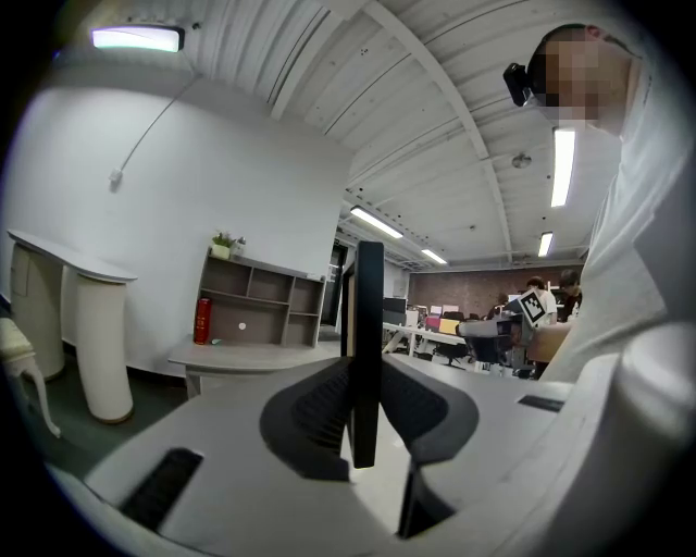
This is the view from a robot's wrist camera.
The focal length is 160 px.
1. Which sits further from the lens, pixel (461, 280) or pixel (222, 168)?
Out of pixel (222, 168) and pixel (461, 280), the one further from the camera is pixel (461, 280).
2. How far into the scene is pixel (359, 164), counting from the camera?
The estimated depth of pixel (359, 164) from the camera is 196.5 cm.
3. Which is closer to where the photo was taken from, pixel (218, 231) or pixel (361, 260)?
In the comparison between pixel (218, 231) and pixel (361, 260), the closer to the camera is pixel (361, 260).
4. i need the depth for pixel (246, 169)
The camera sees pixel (246, 169) at a depth of 103.7 cm.
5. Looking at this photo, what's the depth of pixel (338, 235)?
The depth of pixel (338, 235) is 392.7 cm.
